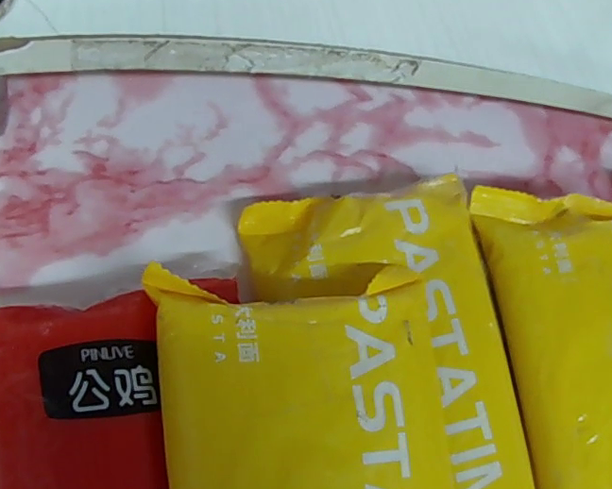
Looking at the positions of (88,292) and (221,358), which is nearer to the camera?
(221,358)

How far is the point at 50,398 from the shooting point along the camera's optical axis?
158 millimetres

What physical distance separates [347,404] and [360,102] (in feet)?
0.515

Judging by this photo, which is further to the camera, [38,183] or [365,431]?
[38,183]

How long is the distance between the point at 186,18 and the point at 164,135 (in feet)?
0.213

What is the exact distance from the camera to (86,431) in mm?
158

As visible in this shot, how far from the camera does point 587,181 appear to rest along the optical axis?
32.2 cm

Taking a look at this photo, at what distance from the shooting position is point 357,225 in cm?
22.2

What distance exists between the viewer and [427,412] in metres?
0.185

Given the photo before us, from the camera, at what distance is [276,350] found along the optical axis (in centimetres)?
17.2

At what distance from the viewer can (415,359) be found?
190 millimetres

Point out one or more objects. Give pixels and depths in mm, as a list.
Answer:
- yellow spaghetti packs [322, 426]: 167 mm
- top yellow spaghetti pack [293, 482]: 158 mm

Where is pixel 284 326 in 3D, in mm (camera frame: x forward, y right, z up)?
(175, -6, -22)

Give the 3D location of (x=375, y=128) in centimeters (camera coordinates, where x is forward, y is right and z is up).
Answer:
(28.0, 3.1, 5.2)

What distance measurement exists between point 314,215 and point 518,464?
0.111m

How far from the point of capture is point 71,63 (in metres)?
0.179

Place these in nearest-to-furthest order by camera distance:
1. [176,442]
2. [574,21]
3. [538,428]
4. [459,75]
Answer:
[176,442] → [538,428] → [459,75] → [574,21]

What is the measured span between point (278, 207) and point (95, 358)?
0.300ft
